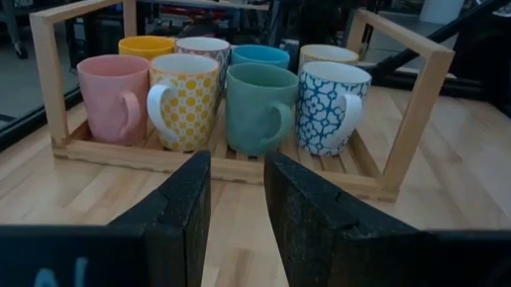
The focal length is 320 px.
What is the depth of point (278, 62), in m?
0.449
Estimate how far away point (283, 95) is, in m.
0.358
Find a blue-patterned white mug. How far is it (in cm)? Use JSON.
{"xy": [335, 83], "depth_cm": 36.3}
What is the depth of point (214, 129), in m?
0.465
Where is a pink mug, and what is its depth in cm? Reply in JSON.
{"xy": [122, 105], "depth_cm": 36.8}
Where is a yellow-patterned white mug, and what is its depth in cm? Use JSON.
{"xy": [183, 123], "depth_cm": 38.1}
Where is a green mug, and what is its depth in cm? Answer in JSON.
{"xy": [255, 135], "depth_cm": 37.7}
